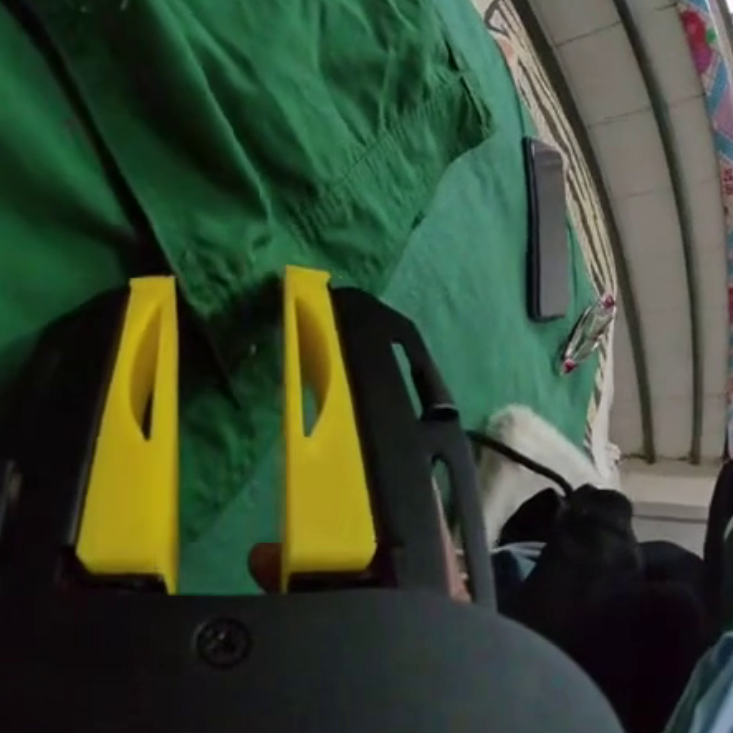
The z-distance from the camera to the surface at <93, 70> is 118 mm.
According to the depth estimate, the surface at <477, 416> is 392 mm from the camera.
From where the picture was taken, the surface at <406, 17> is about 264 mm away.
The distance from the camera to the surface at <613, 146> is 1188 mm.
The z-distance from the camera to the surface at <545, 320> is 512 mm.
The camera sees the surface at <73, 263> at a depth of 130 mm.
